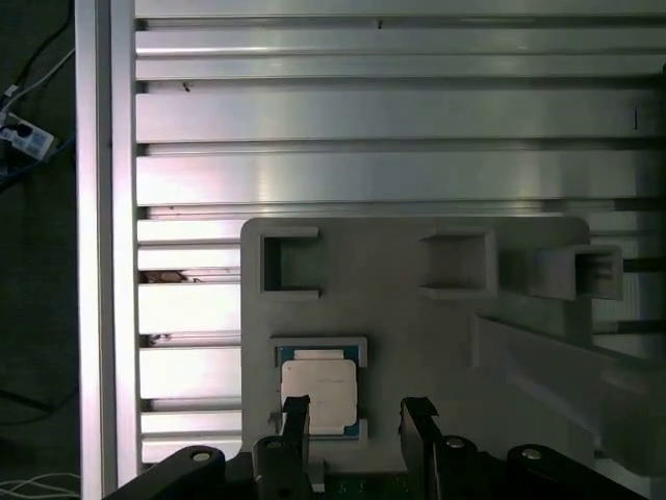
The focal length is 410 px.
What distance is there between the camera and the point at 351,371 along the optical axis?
0.772 feet

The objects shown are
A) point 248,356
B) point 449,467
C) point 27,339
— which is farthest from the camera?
point 27,339

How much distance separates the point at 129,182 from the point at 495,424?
27.2 centimetres

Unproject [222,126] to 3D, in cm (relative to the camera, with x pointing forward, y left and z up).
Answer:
(25.7, 6.9, 8.0)

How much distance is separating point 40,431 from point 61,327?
0.275 meters

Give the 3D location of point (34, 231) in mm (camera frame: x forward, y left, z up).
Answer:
(1051, 770, 60)

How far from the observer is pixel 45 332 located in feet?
3.447

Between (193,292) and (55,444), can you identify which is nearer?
(193,292)

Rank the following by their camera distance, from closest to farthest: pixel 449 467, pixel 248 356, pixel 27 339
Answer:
pixel 449 467 < pixel 248 356 < pixel 27 339

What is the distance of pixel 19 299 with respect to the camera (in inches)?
41.33

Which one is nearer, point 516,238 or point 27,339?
point 516,238

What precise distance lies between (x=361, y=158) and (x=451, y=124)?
0.201ft

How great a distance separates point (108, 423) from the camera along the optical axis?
253 millimetres

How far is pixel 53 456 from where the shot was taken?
1.052m

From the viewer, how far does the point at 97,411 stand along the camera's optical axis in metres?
0.251

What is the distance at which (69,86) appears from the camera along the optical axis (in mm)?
1059

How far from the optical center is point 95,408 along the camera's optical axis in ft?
0.822

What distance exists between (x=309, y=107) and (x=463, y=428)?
0.221 meters

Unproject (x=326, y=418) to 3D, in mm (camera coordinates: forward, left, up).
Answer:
(234, 4, -93)

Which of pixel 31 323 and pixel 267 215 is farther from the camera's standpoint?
pixel 31 323

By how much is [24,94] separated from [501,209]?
4.148 ft

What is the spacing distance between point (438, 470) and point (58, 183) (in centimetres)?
122.8

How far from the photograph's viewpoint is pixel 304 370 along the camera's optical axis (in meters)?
0.234
